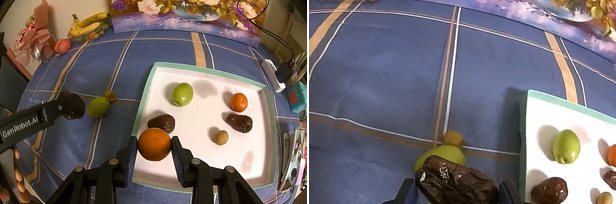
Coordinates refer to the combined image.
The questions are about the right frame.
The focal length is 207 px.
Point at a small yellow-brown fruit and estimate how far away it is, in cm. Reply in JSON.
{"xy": [453, 137], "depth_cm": 21.8}
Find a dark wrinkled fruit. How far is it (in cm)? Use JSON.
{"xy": [457, 200], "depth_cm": 11.1}
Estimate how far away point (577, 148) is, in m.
0.230
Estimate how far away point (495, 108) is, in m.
0.270
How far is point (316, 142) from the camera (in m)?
0.202
